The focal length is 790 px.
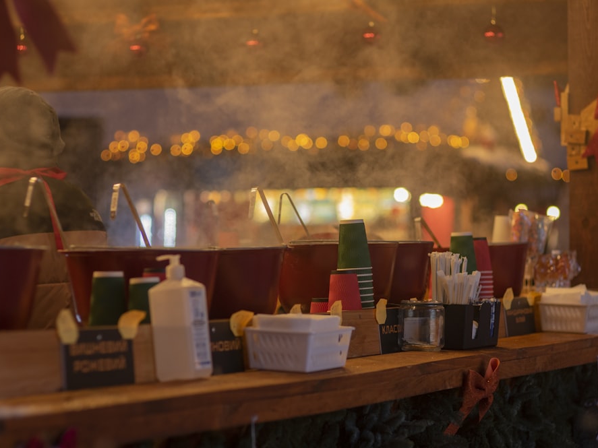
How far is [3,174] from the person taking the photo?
227 centimetres

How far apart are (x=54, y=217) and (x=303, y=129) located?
13.7ft

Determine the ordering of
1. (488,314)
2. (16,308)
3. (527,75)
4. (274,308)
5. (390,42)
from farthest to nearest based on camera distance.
(527,75), (390,42), (488,314), (274,308), (16,308)

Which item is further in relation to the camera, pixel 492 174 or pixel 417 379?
pixel 492 174

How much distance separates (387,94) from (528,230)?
372 cm

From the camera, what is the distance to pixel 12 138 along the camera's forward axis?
240cm

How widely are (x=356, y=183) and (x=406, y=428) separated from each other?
2938mm

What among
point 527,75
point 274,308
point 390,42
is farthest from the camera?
point 527,75

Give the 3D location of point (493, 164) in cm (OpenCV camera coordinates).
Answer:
(176, -54, 716)

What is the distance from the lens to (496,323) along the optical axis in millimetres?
2249

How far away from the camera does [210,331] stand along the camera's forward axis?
1.60 metres

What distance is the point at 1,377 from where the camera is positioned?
128 centimetres

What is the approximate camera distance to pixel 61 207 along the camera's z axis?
2.31 m

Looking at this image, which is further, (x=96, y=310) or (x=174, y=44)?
(x=174, y=44)

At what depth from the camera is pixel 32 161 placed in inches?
94.3

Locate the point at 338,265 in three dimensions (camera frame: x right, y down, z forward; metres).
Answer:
(0.10, 0.11, 2.02)

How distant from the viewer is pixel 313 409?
1558 millimetres

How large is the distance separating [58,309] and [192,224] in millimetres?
3836

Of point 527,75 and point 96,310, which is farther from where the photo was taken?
point 527,75

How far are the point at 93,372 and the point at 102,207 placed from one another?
518 cm

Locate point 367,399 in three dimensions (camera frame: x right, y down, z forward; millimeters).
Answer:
(146, 373, 1685)

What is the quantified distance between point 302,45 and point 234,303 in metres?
4.14

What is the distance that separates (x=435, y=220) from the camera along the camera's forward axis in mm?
3829
